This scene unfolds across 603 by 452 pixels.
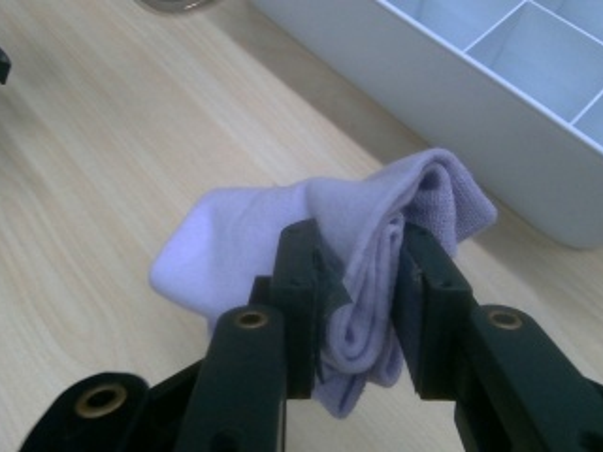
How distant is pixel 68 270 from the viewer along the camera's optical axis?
22.6 cm

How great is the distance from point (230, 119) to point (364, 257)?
196mm

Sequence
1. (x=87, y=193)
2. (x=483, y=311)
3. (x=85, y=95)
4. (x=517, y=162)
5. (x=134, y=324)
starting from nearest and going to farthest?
(x=483, y=311) → (x=517, y=162) → (x=134, y=324) → (x=87, y=193) → (x=85, y=95)

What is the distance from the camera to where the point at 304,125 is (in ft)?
0.836

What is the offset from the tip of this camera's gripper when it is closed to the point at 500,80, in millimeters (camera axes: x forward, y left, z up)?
(54, -70, 67)

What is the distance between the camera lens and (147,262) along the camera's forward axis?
0.741 feet

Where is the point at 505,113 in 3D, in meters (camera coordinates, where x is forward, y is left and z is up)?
(0.176, -0.090, 0.049)

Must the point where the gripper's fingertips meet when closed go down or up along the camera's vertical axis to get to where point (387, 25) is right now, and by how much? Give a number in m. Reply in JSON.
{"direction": "up", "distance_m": 0.102}

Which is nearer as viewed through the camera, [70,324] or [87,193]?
[70,324]

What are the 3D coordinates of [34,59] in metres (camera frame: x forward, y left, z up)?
(0.285, 0.183, 0.115)

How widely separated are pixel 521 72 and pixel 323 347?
9.32 inches

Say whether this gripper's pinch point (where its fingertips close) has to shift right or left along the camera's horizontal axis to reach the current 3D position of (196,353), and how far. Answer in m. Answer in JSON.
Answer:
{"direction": "left", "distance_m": 0.064}

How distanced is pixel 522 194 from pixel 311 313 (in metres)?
0.178

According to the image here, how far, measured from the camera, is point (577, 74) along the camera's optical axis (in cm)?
21.9

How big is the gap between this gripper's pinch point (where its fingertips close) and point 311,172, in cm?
13.6

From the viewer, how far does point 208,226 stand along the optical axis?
125 mm

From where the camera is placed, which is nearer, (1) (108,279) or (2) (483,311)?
(2) (483,311)

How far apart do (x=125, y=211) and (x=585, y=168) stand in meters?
0.230

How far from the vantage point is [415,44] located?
0.615 feet

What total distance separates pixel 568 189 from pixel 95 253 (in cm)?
24.1

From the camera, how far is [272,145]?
0.821 feet

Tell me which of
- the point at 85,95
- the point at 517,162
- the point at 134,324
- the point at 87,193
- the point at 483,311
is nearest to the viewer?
the point at 483,311

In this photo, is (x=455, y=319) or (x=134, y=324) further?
(x=134, y=324)

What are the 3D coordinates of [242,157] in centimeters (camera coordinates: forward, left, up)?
(24.8, 3.5, 4.1)

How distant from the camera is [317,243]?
9.2 centimetres

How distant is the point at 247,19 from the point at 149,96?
0.090 metres

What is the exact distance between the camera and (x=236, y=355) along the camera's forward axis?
0.061 meters
